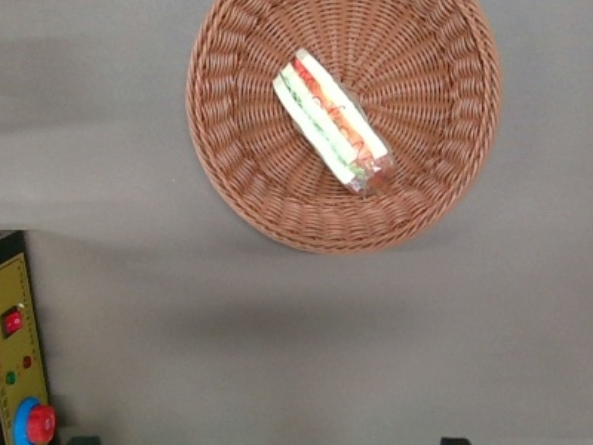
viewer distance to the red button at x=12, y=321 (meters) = 0.598
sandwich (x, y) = x=332, y=122
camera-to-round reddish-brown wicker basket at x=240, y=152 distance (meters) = 0.597
